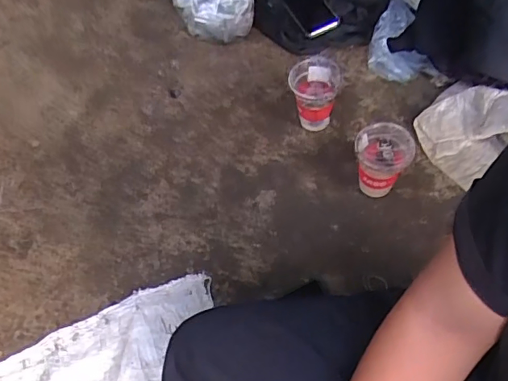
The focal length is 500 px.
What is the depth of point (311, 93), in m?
0.883
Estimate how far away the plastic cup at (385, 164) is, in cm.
85.4
